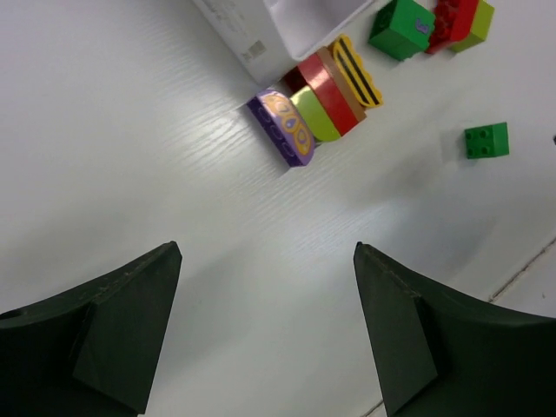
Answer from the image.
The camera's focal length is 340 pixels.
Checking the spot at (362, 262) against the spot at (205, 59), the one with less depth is the spot at (362, 262).
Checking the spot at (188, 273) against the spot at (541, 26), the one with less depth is the spot at (188, 273).
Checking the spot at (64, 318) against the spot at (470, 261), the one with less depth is the spot at (64, 318).
